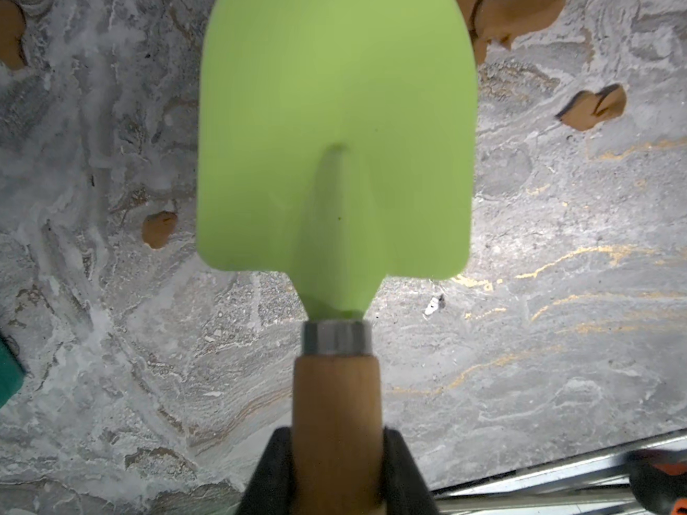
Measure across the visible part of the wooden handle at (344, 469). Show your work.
True size ≈ 1.9 cm
Edges: (294, 469), (380, 469)
Size in pixels = 380 - 294 = 86 px
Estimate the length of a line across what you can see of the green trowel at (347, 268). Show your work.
True size ≈ 6.5 cm
Edges: (212, 266), (459, 271)
Size in pixels = √((459 - 212)² + (271 - 266)²) = 247 px
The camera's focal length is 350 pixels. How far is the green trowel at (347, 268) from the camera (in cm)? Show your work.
Depth = focal length · true size / size in pixels = 350 · 6.5 / 247 = 9.2 cm
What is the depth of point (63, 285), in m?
0.211
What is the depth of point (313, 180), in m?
0.093
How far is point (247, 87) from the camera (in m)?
0.089
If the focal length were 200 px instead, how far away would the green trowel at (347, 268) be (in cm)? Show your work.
Depth = focal length · true size / size in pixels = 200 · 6.5 / 247 = 5.3 cm
